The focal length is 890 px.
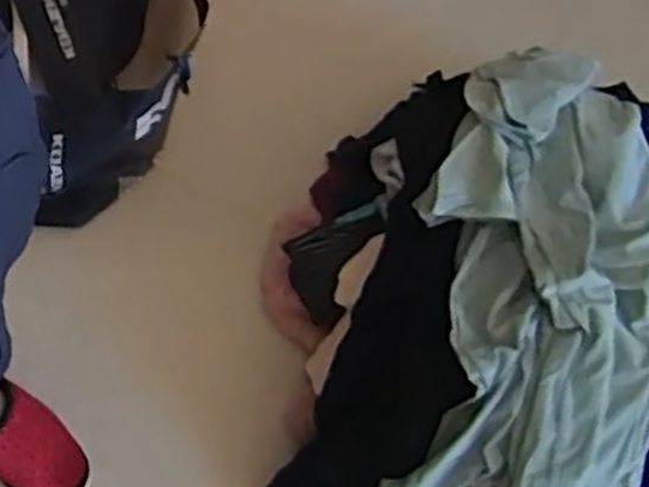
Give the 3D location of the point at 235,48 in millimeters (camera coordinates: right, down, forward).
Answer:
(-186, -388, 1779)

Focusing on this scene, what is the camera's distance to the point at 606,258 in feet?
3.08

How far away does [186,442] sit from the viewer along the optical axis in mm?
1075

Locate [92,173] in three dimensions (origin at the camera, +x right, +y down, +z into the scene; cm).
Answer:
(-31.3, -9.4, 116.0)

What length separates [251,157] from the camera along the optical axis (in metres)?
1.72

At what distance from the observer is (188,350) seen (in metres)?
1.13

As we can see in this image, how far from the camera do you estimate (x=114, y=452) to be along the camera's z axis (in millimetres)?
1050

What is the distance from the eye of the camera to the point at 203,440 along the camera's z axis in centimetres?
107.8

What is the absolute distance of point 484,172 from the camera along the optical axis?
3.170 feet

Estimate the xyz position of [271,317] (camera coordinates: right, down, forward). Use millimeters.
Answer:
(-74, 94, 1145)

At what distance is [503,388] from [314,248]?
0.941 ft

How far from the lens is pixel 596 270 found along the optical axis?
920 mm

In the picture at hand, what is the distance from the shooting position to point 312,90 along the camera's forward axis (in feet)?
5.77
